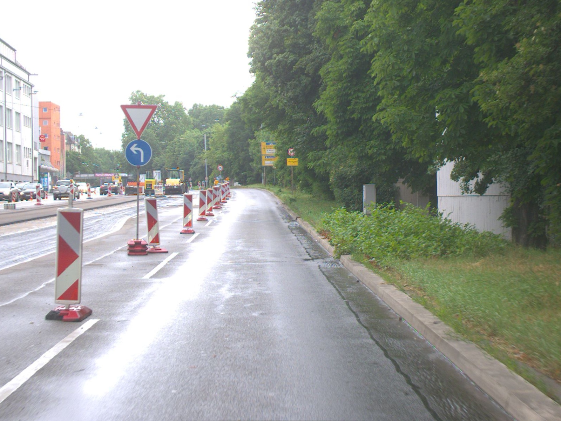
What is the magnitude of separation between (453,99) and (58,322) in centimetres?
1271

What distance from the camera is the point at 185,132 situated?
26753 mm

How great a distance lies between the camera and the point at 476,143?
82.3 ft

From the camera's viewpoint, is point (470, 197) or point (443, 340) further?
point (470, 197)

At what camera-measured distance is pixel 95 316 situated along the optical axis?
1376 cm

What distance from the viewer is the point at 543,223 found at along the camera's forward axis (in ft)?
84.0

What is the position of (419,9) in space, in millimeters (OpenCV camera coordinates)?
(2994, -4276, 25803)

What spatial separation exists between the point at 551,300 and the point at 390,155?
27.1 meters

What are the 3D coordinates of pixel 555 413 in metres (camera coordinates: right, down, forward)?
(1.71, 1.25, 7.46)

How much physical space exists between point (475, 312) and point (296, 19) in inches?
1618

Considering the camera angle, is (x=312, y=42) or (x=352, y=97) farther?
(x=312, y=42)

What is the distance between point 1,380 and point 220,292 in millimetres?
7914

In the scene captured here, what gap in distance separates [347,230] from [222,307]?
51.2 feet

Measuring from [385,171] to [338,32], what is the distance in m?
6.85

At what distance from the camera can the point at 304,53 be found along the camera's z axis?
50.0m

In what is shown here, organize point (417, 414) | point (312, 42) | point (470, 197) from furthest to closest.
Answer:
1. point (312, 42)
2. point (470, 197)
3. point (417, 414)

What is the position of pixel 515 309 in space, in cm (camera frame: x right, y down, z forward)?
(233, 97, 1190)

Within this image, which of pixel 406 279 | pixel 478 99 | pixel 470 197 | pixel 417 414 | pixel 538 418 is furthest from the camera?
pixel 470 197

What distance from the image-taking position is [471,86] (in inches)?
945

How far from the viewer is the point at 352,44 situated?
4042 centimetres

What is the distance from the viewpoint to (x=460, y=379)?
9.59 m

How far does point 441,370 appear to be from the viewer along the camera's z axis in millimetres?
10078

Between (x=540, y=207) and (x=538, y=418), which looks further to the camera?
(x=540, y=207)
